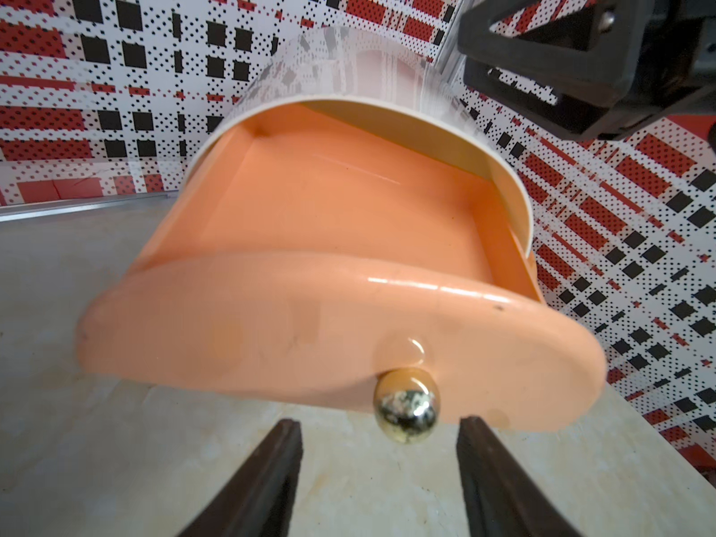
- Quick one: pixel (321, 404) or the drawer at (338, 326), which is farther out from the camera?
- Pixel (321, 404).
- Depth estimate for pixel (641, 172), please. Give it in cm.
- Around 40.6 cm.
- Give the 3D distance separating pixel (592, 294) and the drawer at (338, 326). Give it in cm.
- Around 57.9 cm.
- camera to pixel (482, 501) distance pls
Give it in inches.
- Around 3.0 in.
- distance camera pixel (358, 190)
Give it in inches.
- Around 7.9 in.
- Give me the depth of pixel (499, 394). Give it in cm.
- Around 10.9 cm.
